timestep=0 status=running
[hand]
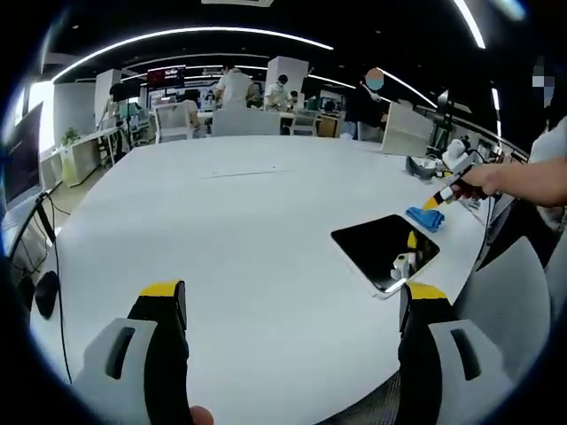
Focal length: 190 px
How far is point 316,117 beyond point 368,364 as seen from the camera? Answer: ~341.3 centimetres
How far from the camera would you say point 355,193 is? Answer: ~56.6 centimetres
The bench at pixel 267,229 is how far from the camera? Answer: ~36.9 centimetres
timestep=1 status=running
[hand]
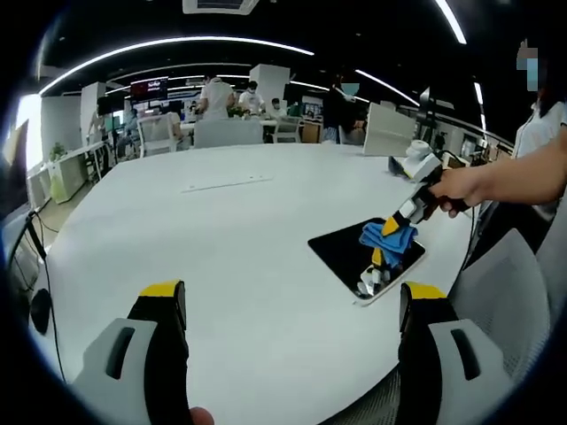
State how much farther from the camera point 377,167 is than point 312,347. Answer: ~80.4 centimetres
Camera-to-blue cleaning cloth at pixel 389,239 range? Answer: ~32.7 centimetres
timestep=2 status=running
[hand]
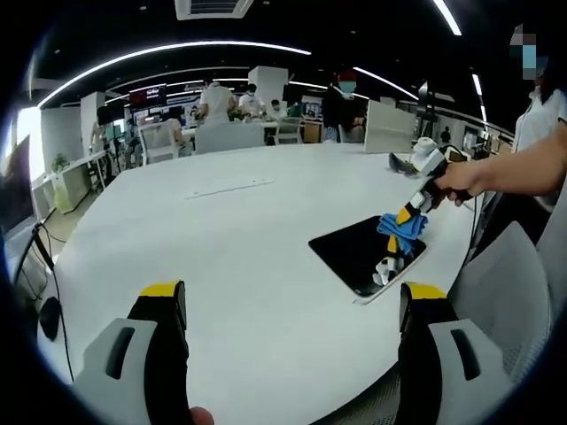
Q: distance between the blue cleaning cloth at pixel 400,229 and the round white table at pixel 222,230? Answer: ~40.0 centimetres
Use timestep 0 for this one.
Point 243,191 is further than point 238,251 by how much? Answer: ~19.4 centimetres
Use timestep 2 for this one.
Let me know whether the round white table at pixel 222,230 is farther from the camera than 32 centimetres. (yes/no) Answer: yes
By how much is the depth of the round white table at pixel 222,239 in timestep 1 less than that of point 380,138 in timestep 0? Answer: 115.3 centimetres
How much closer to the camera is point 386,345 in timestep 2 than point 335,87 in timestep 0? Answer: 411.6 centimetres
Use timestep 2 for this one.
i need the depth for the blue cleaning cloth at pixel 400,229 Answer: ~35.9 centimetres
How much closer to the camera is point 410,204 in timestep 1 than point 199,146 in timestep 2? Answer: 81.2 centimetres
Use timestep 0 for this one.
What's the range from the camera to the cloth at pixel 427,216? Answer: ~42.0 centimetres
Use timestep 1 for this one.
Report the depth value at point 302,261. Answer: ~32.4 centimetres
